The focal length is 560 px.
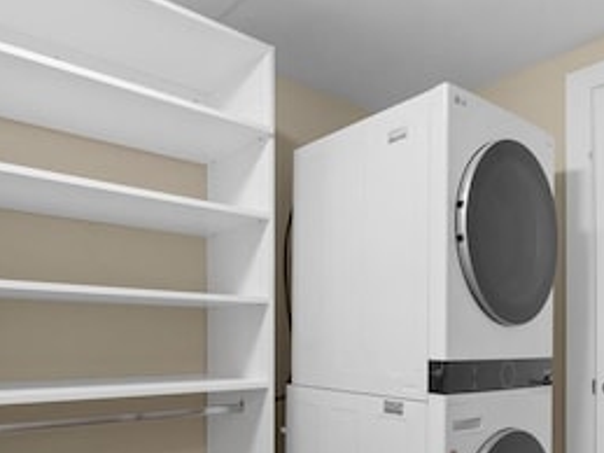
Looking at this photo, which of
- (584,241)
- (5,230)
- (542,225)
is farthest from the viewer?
(584,241)

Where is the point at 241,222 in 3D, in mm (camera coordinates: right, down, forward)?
(-237, 5, 2077)

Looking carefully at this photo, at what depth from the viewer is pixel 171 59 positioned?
2.09m

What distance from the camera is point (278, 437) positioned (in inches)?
97.4

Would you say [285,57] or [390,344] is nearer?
[390,344]

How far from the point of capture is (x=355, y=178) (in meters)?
2.08

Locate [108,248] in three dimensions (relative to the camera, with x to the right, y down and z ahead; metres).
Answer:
(-0.72, 0.09, 2.01)

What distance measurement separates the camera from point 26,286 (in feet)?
4.61

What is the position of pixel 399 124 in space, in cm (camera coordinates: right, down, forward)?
(30, -30, 194)

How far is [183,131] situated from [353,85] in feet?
3.79

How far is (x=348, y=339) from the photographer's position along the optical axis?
198 cm

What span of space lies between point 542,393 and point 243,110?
58.4 inches

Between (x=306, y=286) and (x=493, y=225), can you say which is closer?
(x=493, y=225)

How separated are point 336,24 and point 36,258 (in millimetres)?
1479

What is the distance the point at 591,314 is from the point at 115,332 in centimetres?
191

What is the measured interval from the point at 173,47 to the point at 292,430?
1478 millimetres

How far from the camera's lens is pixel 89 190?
160cm

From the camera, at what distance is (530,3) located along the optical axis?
2.38 m

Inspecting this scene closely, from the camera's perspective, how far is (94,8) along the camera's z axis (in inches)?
69.7

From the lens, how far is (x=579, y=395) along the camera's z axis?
2.38 meters

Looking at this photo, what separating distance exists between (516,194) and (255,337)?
100cm

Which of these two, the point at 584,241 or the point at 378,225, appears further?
the point at 584,241

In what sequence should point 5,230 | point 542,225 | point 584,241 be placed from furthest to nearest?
point 584,241 > point 542,225 > point 5,230
